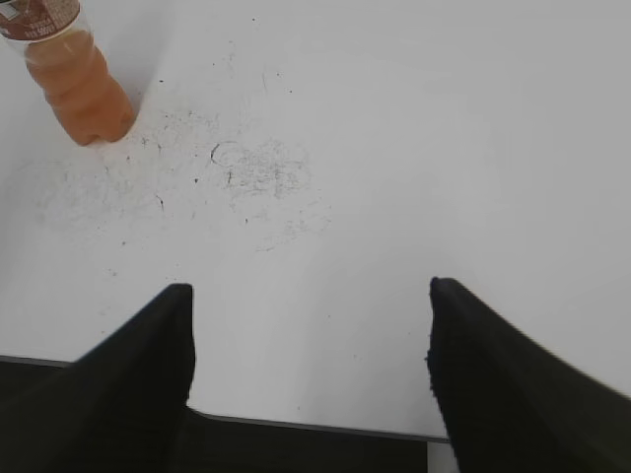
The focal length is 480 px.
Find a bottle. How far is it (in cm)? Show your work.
Pixel: (74, 78)
Endpoints: (36, 82), (99, 49)
Span in the image = sqrt((99 - 36)**2 + (82 - 49)**2) = 71 px
Real span ~ 5.3 cm
Depth = focal length * real span / span in the image = 480 * 5.3 / 71 = 35.8 cm
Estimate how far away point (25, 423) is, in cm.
6.7
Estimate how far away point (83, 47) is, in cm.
36.1
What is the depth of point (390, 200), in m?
0.397
